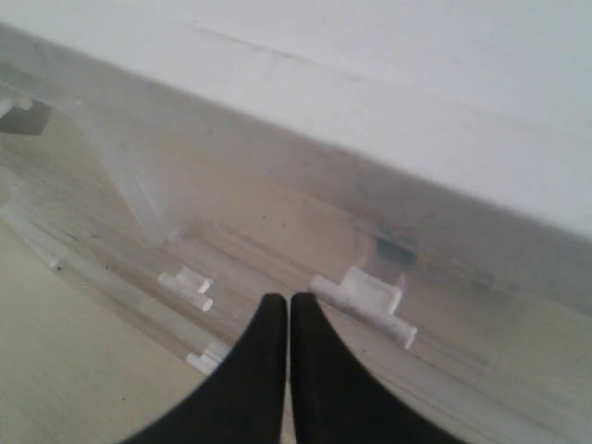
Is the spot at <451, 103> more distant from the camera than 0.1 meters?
no

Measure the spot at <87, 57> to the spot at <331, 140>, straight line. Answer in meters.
0.067 meters

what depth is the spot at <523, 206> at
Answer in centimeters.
6.9 centimeters

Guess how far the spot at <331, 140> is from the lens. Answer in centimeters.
8.2 centimeters

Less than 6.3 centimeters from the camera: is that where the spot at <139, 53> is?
no

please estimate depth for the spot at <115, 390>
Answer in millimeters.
297 millimeters

